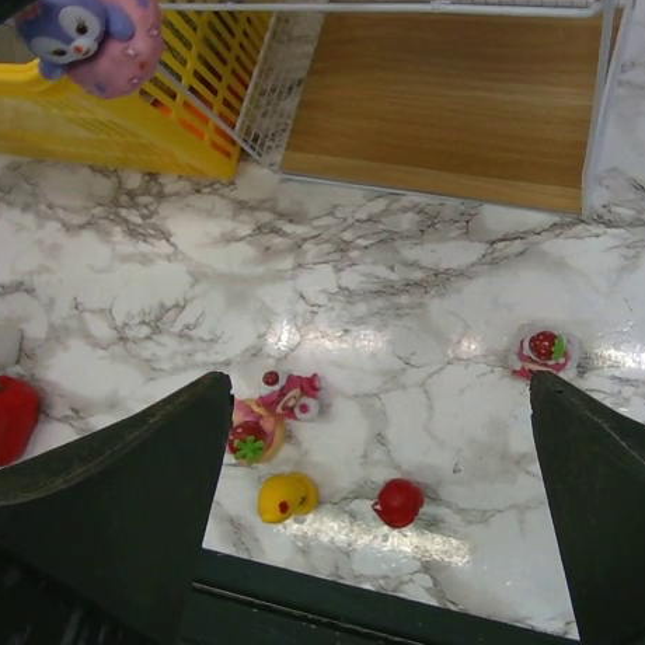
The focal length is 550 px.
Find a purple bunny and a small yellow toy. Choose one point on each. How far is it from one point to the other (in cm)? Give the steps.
Purple bunny: pixel (65, 27), depth ≈ 21.3 cm
Small yellow toy: pixel (286, 497), depth ≈ 44.0 cm
Gap across the image ≈ 26.3 cm
Depth gap = 44.0 − 21.3 = 22.7 cm
Distance = √(gap across the image² + depth gap²) = √(26.3² + 22.7²) = 34.7 cm
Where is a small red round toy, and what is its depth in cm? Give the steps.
Pixel: (401, 498)
Opposite edges: (387, 523), (411, 482)
Span in pixels = √((411 − 387)² + (523 − 482)²) = 48 px
Physical span ≈ 3.5 cm
Depth = focal length × physical span / span in pixels = 550 × 3.5 / 48 = 40.1 cm
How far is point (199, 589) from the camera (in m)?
0.503
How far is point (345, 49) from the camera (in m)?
0.545
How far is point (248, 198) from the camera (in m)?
0.561
